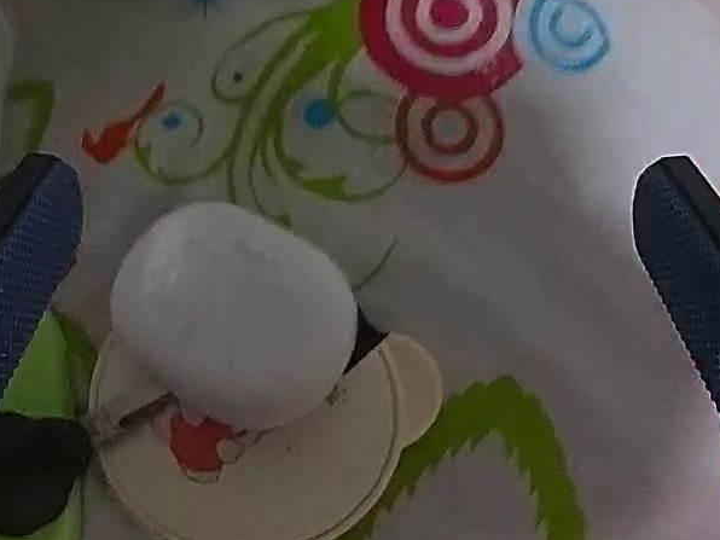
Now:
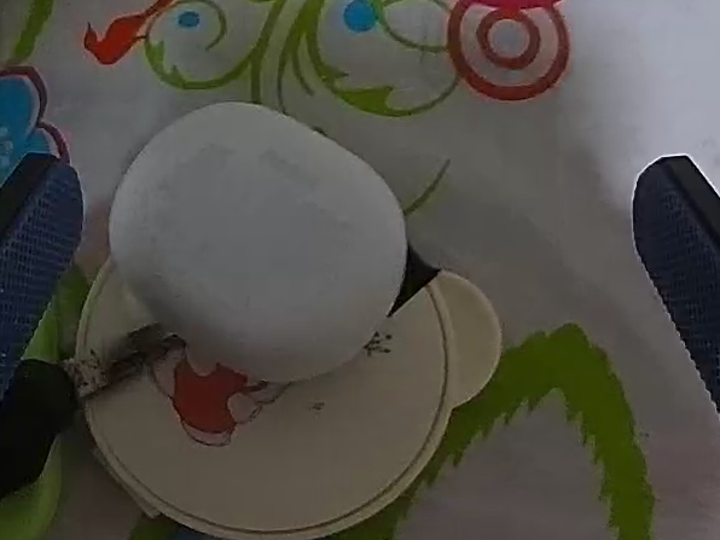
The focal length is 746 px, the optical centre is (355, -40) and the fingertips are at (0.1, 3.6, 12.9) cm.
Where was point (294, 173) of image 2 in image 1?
[259, 257]
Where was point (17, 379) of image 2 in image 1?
[32, 414]
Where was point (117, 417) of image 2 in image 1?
[125, 461]
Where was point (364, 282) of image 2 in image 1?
[323, 344]
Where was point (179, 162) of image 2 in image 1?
[166, 252]
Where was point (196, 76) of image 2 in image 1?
[179, 173]
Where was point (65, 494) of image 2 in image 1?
[85, 530]
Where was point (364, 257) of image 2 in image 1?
[322, 325]
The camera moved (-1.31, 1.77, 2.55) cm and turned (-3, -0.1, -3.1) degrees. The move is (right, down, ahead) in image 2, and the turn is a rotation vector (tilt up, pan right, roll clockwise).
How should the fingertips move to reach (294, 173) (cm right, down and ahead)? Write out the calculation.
In image 1: (259, 257)
Lens distortion: too large to triangulate
Estimated depth ≈ 12.9 cm
Right of the camera = (x - centre x) × depth / focal length = (294 - 355) × 12.9 / 746 = -1.1 cm
Down from the camera = (y - centre y) × depth / focal length = (173 - (-40)) × 12.9 / 746 = 3.7 cm
From the fingertips = (right, down, depth) - fingertips = (-1.1, 3.7, 12.9) - (0.1, 3.6, 12.9) = (-1.2, 0.1, 0.0) cm
Between the fingers? yes
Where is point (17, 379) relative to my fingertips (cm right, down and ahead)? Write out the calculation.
In image 1: (32, 414)
Lens distortion: too large to triangulate
Estimated depth ≈ 11.7 cm
Right of the camera ≈ -6.6 cm
Down from the camera ≈ 8.1 cm
From the fingertips = (right, down, depth) - fingertips = (-6.6, 8.1, 11.7) - (0.1, 3.6, 12.9) = (-6.7, 4.5, -1.2) cm
Between the fingers? no
